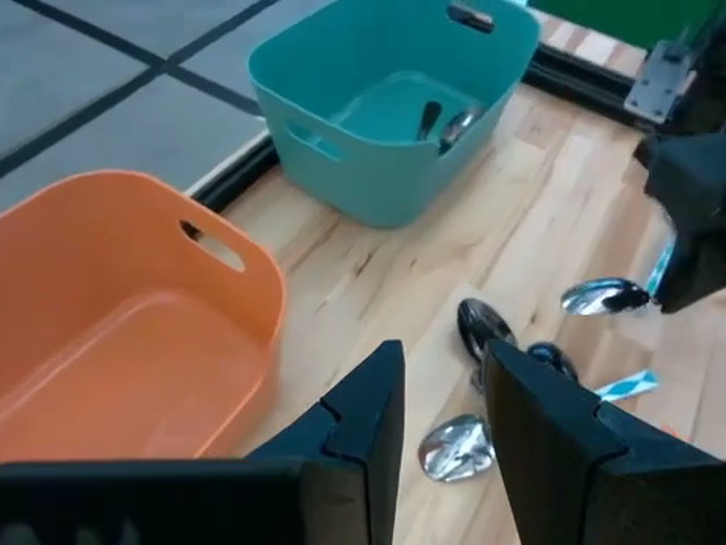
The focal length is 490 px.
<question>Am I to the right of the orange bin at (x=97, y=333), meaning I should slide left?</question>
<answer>Yes</answer>
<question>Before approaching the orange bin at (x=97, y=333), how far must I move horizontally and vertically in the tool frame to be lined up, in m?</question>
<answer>left 0.244, down 0.113</answer>
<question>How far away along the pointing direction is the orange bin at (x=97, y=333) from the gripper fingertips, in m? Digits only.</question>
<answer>0.240</answer>
